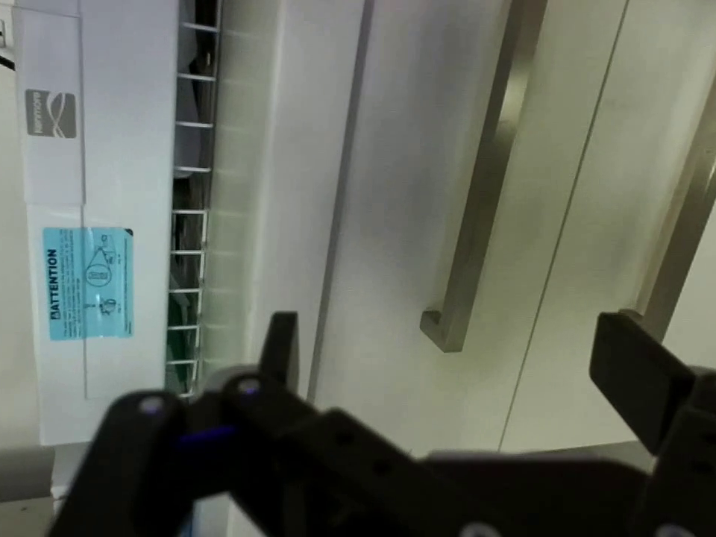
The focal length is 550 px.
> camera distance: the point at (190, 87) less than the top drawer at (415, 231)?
No
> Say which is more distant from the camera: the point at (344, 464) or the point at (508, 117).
It would be the point at (508, 117).
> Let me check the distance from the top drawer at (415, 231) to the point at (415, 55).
About 9.1 cm, straight-line.
